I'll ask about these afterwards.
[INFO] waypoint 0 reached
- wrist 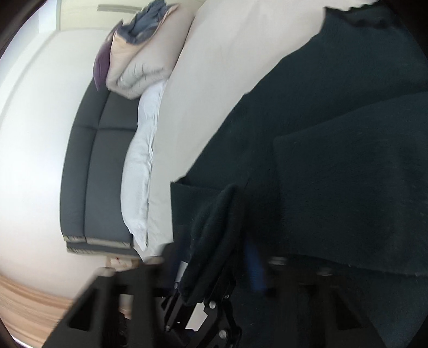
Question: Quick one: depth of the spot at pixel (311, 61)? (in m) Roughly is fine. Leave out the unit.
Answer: 0.11

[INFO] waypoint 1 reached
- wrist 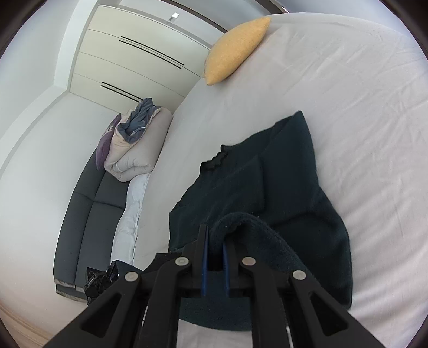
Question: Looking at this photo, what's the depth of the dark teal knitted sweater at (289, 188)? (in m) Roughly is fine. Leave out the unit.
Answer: 0.21

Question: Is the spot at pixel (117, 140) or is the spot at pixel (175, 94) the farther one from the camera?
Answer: spot at pixel (175, 94)

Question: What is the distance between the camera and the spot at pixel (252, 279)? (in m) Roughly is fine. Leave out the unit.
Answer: 0.06

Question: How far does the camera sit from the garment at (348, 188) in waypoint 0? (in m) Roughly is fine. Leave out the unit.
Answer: 0.09

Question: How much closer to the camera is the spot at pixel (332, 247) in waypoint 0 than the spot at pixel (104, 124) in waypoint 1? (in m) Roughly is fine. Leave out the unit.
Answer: 1.96

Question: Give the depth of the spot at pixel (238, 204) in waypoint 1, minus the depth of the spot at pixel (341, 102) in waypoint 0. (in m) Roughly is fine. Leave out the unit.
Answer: 0.19

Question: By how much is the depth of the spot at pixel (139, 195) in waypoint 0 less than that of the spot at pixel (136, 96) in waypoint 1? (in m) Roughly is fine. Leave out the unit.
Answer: 1.41

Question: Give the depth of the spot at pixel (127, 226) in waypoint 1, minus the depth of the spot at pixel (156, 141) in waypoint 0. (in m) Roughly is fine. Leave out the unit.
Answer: 0.31

